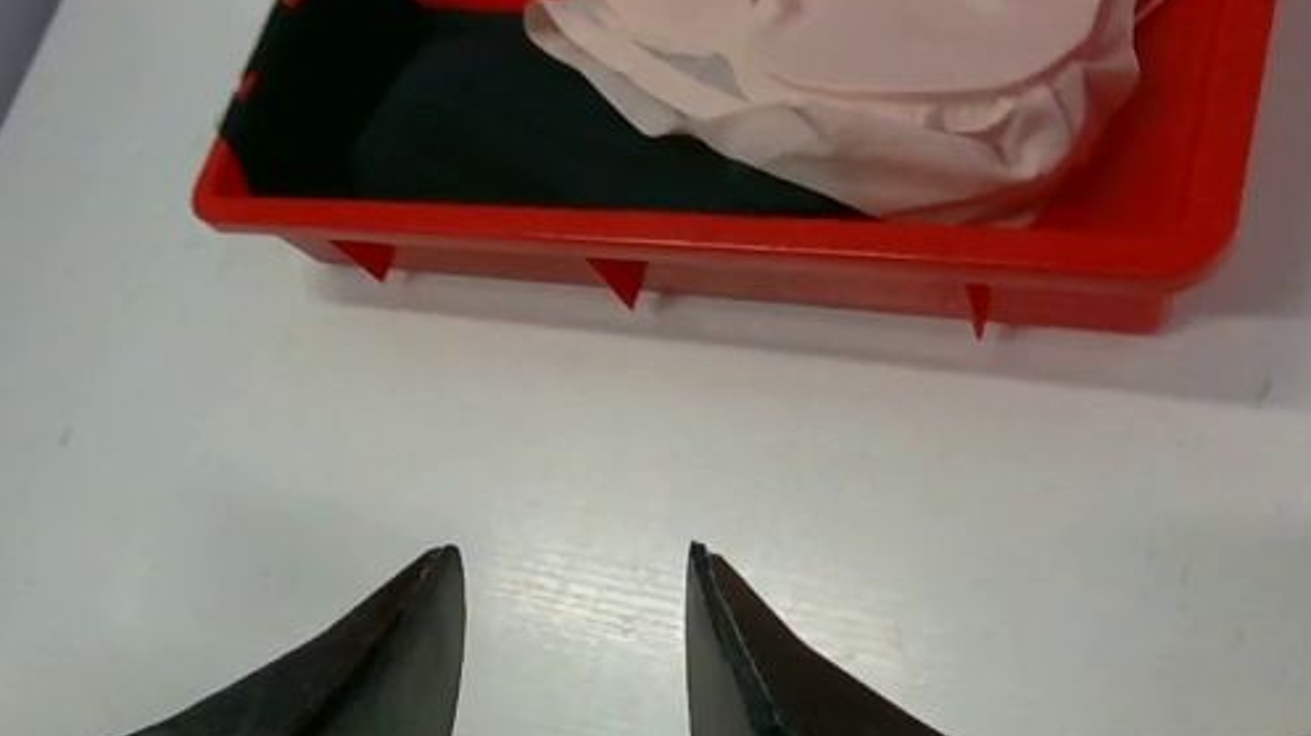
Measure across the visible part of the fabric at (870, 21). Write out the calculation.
Real size ~ 26.8 cm
Edges: (528, 21), (1138, 21)
Size in the image = 1138 - 528 = 610 px
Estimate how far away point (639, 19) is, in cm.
46.7
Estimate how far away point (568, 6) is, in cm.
49.2
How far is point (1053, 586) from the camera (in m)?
0.343
